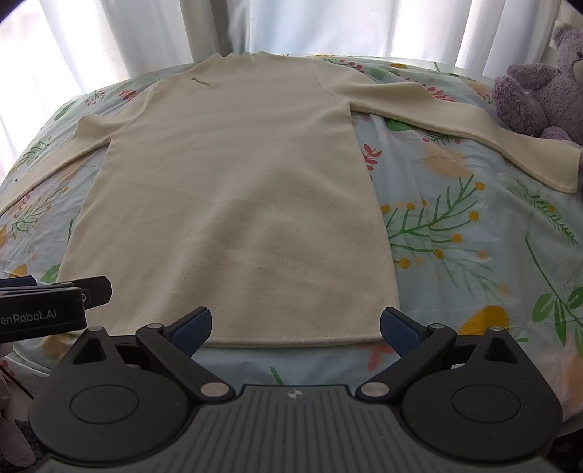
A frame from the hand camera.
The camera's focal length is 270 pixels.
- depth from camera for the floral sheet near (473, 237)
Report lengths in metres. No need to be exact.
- about 0.24 m
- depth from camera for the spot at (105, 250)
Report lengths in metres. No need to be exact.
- about 0.26 m
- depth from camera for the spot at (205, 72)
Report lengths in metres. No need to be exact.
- about 0.45 m
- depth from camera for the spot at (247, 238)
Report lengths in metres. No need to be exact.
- about 0.26 m
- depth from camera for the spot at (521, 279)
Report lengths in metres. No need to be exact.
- about 0.22 m
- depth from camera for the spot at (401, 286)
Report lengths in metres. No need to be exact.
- about 0.23 m
